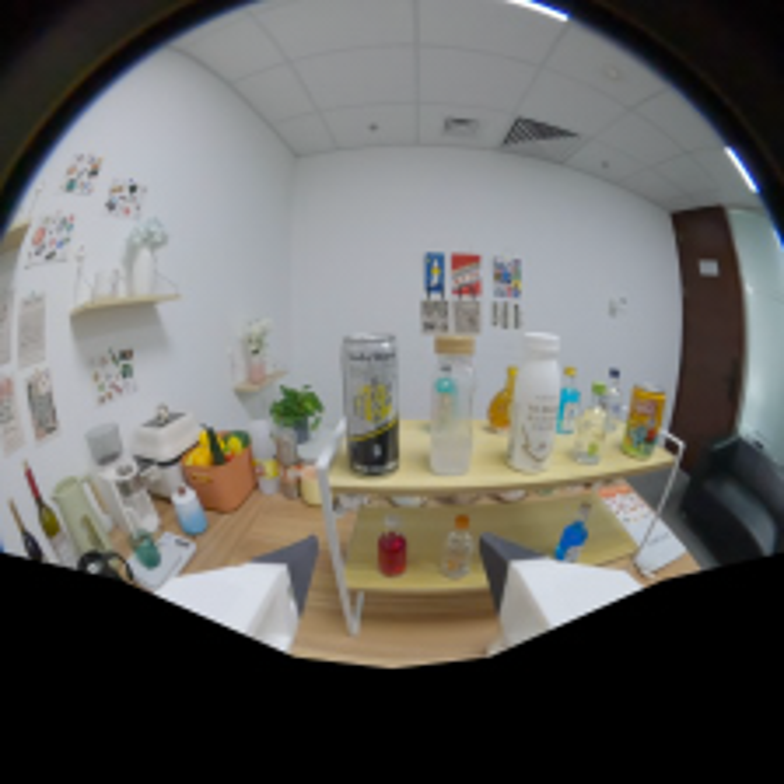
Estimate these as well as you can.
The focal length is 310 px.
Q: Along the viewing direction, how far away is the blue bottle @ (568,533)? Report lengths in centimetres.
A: 34.1 cm
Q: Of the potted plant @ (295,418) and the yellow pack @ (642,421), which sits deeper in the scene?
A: the potted plant
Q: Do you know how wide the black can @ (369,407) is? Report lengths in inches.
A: 2.0 in
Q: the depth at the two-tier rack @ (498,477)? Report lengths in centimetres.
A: 30.3 cm
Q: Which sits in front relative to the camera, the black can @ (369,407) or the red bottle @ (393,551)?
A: the black can
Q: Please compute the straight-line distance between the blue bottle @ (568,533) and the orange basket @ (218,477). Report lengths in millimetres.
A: 756 mm
